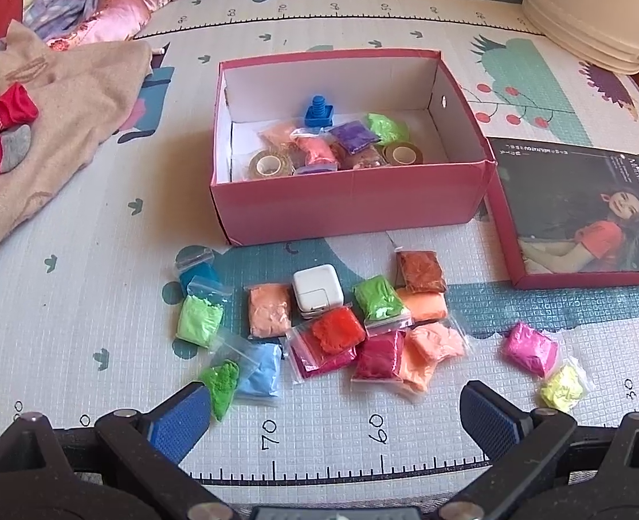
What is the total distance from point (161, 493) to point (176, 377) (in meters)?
0.364

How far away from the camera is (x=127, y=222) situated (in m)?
0.492

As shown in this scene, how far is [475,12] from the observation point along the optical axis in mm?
746

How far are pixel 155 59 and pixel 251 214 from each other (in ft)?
1.492

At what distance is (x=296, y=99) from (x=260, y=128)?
0.204 feet

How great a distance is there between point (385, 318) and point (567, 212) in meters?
0.268

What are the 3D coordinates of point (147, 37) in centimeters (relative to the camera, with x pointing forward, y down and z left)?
(71.0, -43.6, 33.7)

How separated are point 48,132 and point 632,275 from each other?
2.554 feet

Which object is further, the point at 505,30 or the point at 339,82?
the point at 505,30

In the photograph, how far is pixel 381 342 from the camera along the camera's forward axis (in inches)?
15.54

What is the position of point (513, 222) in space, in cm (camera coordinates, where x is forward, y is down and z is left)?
(44.7, -4.4, -21.8)

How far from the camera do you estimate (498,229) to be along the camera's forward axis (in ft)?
1.555

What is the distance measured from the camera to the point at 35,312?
43.6cm

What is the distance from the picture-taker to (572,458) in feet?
0.256

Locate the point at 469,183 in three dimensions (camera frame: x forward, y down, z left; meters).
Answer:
(0.417, -0.079, -0.152)

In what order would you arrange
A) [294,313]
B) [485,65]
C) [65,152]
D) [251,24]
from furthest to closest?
[251,24]
[485,65]
[65,152]
[294,313]

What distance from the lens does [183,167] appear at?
1.747 ft

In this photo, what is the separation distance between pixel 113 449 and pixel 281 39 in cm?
73.6

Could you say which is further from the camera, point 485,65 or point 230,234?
point 485,65

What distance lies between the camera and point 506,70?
0.643 m

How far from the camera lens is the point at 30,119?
46.7 cm

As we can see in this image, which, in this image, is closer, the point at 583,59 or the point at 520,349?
the point at 520,349

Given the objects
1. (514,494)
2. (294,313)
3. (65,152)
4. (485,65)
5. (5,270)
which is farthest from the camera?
(485,65)
